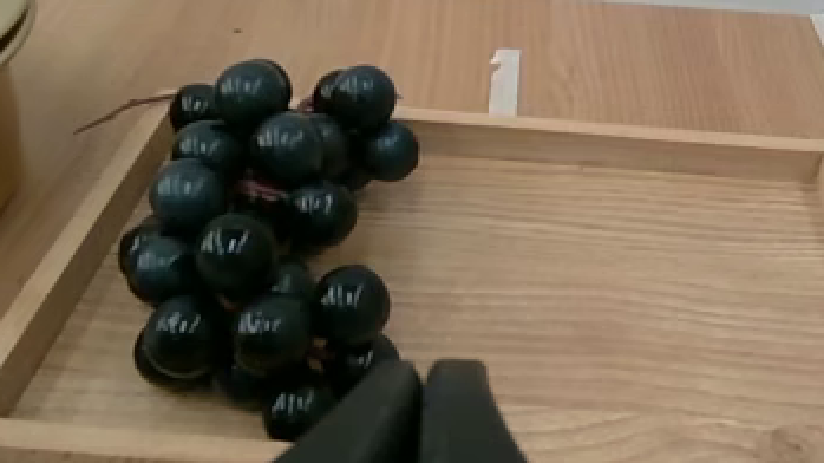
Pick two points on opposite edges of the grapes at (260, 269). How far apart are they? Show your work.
Actual size ≈ 9.9 cm
Edges: (246, 408), (282, 69)
Apparent size = sqrt((282 - 246)^2 + (408 - 69)^2) = 341 px
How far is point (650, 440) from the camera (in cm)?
25.2
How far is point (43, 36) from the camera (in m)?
0.422
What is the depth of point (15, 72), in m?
0.396
